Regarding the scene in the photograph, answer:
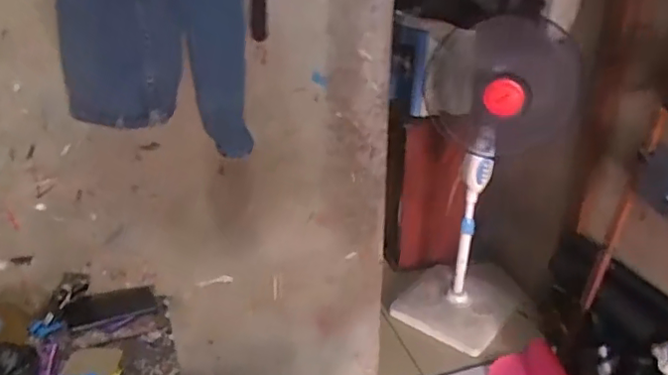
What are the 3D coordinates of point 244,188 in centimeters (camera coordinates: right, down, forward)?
(-17.9, 0.3, 116.8)

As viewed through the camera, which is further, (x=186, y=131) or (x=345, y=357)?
(x=345, y=357)

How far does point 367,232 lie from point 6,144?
732 millimetres

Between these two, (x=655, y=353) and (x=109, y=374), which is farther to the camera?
(x=655, y=353)

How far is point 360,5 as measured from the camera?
1.02 m

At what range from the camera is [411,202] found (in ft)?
6.62

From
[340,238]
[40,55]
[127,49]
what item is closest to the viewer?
[127,49]

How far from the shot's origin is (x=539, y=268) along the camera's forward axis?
1.99 metres

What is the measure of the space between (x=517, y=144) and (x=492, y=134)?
0.10 meters

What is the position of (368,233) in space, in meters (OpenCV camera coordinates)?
(0.079, 0.105, 1.315)

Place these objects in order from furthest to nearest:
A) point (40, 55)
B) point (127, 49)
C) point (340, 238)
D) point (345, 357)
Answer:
1. point (345, 357)
2. point (340, 238)
3. point (40, 55)
4. point (127, 49)

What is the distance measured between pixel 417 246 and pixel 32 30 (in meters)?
1.54

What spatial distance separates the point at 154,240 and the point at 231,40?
48.1 centimetres

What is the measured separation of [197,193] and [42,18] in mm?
407

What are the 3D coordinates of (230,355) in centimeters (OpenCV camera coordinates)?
(-24.0, 39.2, 135.2)

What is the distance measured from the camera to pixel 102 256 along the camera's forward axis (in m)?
1.15

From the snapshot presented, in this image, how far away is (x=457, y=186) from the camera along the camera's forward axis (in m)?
1.75

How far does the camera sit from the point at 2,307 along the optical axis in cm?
111.4

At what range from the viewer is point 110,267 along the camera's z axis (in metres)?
1.16

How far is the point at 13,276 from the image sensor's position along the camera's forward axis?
1098 mm

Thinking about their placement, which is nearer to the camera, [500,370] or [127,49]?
[127,49]

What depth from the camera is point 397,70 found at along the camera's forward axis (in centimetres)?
187.2

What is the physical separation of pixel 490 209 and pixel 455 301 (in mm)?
347
